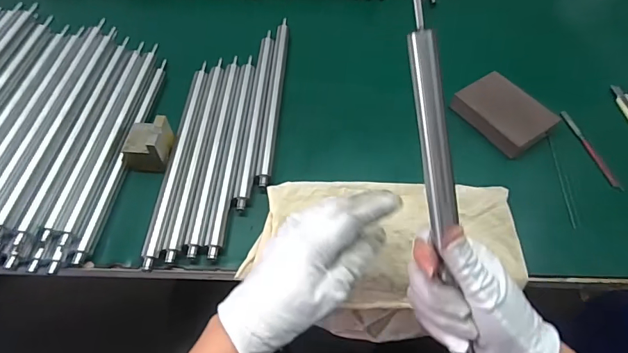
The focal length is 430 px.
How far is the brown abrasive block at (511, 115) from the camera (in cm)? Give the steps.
Edge pixels: (468, 84), (536, 142)
Real size ≈ 10.5 cm
Size in the image = √((536 − 468)² + (142 − 84)²) = 89 px
Distance = focal length × real size / size in the image = 430 × 10.5 / 89 = 50.7 cm
